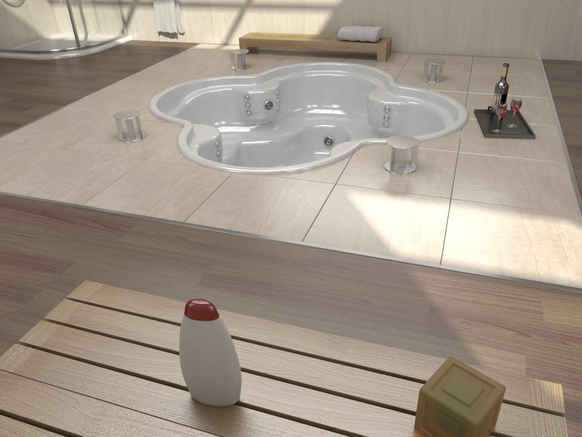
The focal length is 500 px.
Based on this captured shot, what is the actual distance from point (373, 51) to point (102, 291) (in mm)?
3255

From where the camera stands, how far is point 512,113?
2.94 m

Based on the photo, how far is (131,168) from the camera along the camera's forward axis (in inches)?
97.5

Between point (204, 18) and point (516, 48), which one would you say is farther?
point (204, 18)

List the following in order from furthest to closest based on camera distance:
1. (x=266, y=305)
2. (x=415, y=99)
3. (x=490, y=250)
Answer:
(x=415, y=99), (x=490, y=250), (x=266, y=305)

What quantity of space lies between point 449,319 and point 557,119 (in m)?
1.91

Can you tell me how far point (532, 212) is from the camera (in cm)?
201

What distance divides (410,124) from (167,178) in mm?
1810

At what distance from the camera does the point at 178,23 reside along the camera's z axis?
190 inches

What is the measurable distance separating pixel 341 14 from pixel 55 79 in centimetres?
239

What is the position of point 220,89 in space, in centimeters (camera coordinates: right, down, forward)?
(-52, -96, 375)

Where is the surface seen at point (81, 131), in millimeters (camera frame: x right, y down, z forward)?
(-1219, -505, 2934)

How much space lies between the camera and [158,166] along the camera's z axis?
2490 millimetres

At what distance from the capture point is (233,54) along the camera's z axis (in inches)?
156

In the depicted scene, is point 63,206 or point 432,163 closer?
point 63,206

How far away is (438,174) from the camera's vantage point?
2318mm

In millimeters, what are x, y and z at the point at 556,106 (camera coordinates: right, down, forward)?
(1600, -674, 3041)

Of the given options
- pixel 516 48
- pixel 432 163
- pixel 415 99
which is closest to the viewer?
pixel 432 163

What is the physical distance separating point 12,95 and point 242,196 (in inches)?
94.4

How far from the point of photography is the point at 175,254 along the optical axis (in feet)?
6.03

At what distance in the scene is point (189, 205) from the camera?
7.03ft

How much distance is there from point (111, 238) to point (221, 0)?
3365 mm

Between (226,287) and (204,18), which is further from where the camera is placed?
(204,18)
